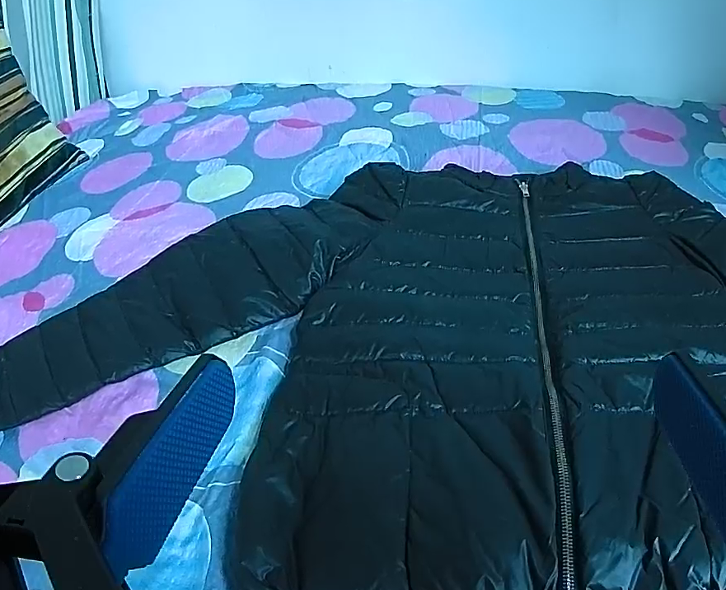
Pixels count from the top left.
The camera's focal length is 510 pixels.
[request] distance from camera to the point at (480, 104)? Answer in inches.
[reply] approx. 33.0in
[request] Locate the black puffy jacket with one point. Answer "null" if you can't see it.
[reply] (485, 385)
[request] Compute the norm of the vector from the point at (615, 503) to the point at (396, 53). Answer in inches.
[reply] approx. 35.5in
